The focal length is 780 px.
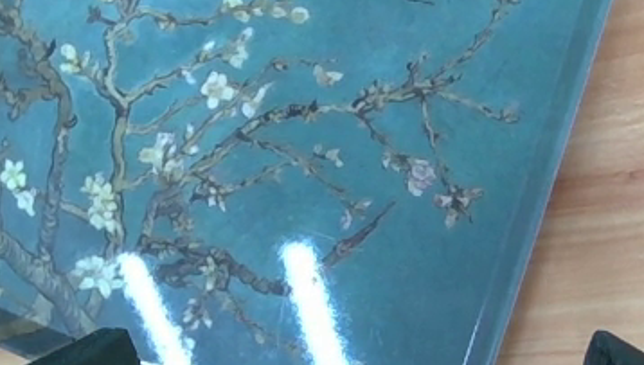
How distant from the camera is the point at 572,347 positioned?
0.971 feet

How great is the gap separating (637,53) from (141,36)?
0.701 ft

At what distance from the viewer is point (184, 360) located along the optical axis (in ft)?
1.145

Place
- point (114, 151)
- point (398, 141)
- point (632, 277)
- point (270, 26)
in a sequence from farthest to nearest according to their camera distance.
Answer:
point (114, 151) → point (270, 26) → point (398, 141) → point (632, 277)

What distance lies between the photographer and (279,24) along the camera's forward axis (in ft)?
1.111

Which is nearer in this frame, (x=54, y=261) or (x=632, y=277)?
(x=632, y=277)

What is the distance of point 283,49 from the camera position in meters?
0.338

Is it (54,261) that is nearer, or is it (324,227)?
(324,227)

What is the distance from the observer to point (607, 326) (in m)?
0.292

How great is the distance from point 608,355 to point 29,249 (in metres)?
0.313

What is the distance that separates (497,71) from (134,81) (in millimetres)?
163

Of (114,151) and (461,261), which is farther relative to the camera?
(114,151)

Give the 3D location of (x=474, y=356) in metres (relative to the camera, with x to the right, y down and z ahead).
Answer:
(0.061, 0.070, 0.303)

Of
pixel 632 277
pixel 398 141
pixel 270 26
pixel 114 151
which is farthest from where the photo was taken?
pixel 114 151

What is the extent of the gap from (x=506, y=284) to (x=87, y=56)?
217 mm

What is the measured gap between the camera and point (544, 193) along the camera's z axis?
286 mm

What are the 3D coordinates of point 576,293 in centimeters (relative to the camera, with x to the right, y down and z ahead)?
(10.1, 4.4, 29.6)

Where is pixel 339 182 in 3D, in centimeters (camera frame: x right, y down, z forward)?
(0.8, 0.0, 32.7)

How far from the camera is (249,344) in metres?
0.338

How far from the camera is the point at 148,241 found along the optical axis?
0.356m

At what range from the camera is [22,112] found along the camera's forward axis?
0.382 metres

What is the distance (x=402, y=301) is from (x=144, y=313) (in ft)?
0.397

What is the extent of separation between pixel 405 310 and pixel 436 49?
107 millimetres
